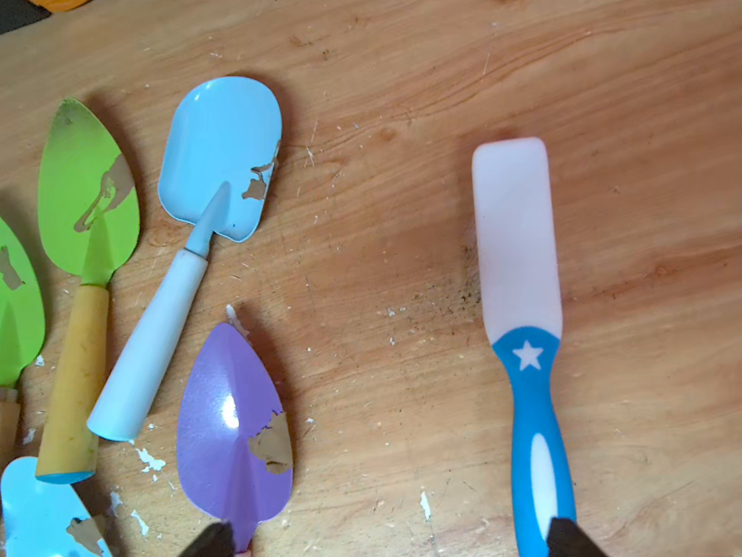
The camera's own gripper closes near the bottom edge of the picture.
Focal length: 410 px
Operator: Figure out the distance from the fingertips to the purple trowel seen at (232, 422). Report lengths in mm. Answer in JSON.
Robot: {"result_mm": 160}
